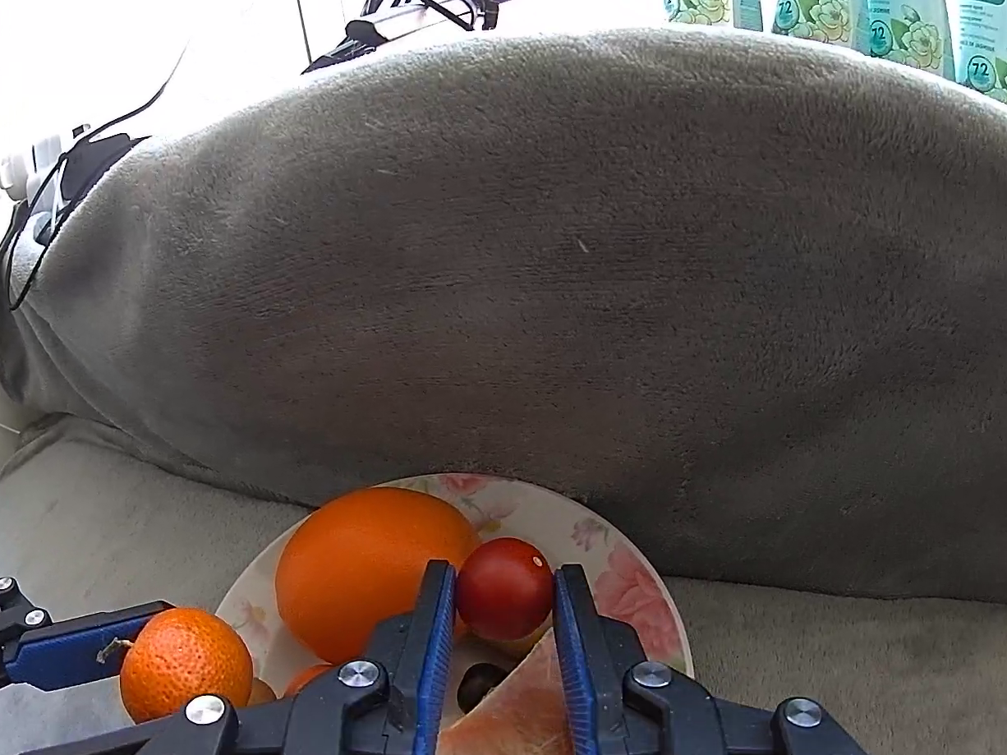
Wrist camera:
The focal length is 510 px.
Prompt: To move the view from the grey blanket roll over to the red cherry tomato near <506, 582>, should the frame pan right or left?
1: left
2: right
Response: 1

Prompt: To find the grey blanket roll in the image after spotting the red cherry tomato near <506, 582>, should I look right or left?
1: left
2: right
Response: 2

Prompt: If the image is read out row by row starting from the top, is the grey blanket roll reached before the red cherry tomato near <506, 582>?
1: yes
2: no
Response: 1

